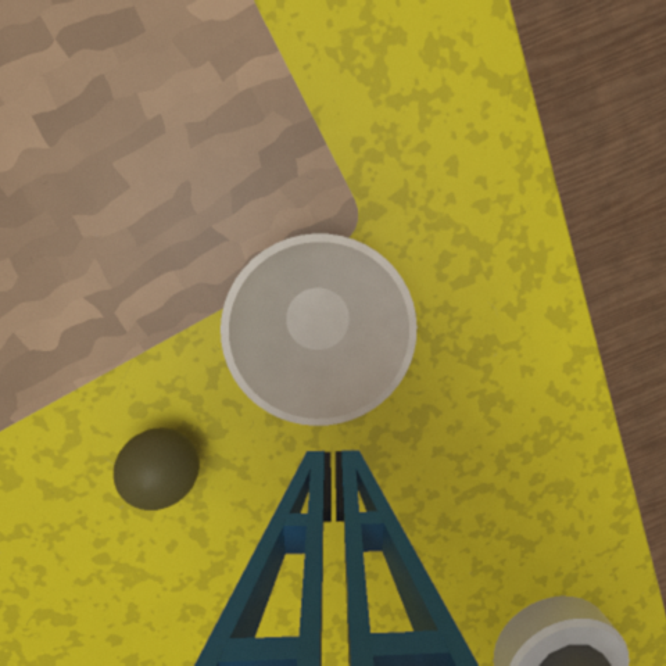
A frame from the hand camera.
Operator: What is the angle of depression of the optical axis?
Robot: 78 deg.
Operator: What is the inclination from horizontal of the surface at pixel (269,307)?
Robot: 57 deg.
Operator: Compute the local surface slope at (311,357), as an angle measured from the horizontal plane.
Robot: 55 deg.
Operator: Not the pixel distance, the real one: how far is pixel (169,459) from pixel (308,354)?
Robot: 89 mm.
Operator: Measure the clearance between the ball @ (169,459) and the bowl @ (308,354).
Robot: 54 mm.
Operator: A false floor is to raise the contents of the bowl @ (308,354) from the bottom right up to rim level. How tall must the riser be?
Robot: 40 mm.
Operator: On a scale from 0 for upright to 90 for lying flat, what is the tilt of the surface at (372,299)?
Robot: 32 deg.
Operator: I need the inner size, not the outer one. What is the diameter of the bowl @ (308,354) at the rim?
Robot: 85 mm.
